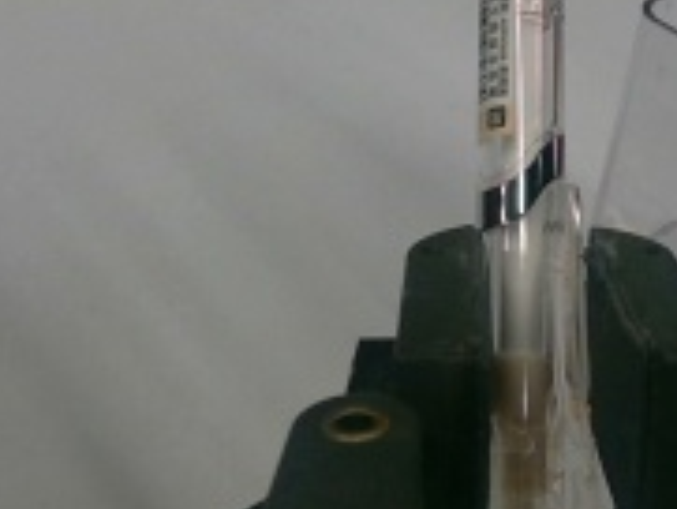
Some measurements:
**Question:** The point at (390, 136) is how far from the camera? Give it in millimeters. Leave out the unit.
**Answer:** 298

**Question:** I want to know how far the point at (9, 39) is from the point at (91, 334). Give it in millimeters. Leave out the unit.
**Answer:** 159

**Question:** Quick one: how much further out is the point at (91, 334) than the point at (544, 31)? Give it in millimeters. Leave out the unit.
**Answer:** 158

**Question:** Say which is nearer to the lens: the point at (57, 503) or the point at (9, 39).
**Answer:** point at (57, 503)

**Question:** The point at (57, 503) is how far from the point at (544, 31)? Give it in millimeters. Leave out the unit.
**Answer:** 175

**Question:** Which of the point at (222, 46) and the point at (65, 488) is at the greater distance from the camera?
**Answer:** point at (222, 46)

